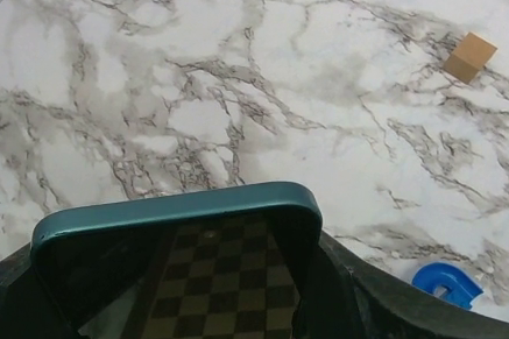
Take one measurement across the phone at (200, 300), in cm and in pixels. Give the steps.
True span ≈ 6.6 cm
Opposite edges: (66, 319), (297, 288)
Apparent span = √((297 - 66)² + (319 - 288)²) = 233 px
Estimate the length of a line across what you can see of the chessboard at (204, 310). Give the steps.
True span ≈ 4.8 cm
Opposite edges: (130, 312), (293, 308)
Apparent span = √((293 - 130)² + (312 - 308)²) = 163 px
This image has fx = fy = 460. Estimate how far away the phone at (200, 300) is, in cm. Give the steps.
Distance = focal length × true span / apparent span = 460 × 6.6 / 233 = 13.0 cm
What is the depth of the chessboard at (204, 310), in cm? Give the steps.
Distance = focal length × true span / apparent span = 460 × 4.8 / 163 = 13.5 cm
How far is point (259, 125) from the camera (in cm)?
39.5
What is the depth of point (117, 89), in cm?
42.8
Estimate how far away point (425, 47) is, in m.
0.390
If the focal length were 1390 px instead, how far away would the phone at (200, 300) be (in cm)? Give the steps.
Distance = focal length × true span / apparent span = 1390 × 6.6 / 233 = 39.4 cm
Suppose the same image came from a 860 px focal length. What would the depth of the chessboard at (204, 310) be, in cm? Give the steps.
Distance = focal length × true span / apparent span = 860 × 4.8 / 163 = 25.3 cm
